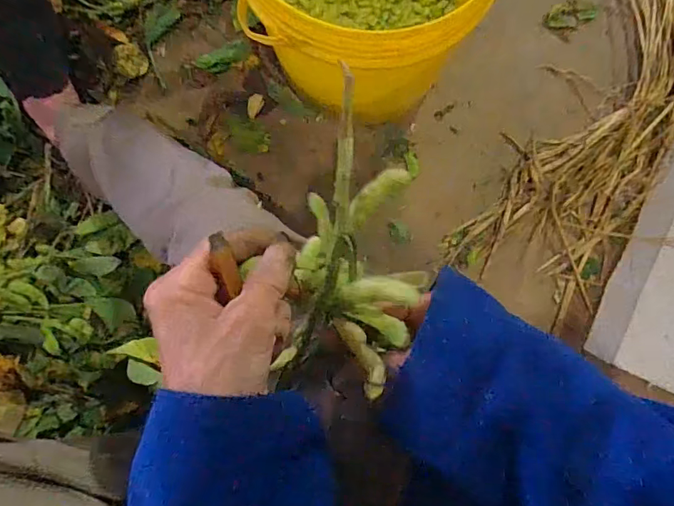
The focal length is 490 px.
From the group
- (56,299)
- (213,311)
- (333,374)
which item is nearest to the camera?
(213,311)

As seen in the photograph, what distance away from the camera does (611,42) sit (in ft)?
2.20

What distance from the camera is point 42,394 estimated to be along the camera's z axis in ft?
1.76

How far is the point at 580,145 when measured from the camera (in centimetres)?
63.4

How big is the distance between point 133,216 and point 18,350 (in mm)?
191

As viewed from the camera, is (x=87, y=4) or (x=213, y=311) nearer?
(x=213, y=311)

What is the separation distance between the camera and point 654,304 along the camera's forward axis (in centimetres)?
62.7

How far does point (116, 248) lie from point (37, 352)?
13.4cm

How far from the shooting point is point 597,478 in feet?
0.87

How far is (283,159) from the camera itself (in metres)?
0.66

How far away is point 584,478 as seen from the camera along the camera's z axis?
26.9cm

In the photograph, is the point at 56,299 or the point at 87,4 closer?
the point at 56,299

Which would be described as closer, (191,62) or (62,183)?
(62,183)

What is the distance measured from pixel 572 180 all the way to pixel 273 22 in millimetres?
430

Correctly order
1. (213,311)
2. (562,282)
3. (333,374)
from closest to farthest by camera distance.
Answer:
(213,311), (333,374), (562,282)

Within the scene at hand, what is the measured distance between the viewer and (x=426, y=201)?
2.198 feet

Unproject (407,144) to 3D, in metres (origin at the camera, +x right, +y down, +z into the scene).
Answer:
(0.094, -0.144, 0.650)

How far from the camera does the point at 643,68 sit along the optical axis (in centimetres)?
64.4

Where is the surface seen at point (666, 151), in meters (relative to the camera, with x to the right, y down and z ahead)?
(0.430, -0.132, 0.629)

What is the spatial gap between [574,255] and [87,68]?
678mm

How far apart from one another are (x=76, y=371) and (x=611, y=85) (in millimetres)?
762

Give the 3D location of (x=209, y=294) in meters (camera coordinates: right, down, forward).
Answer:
(-0.068, 0.022, 0.266)

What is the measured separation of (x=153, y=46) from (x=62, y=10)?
0.11 meters
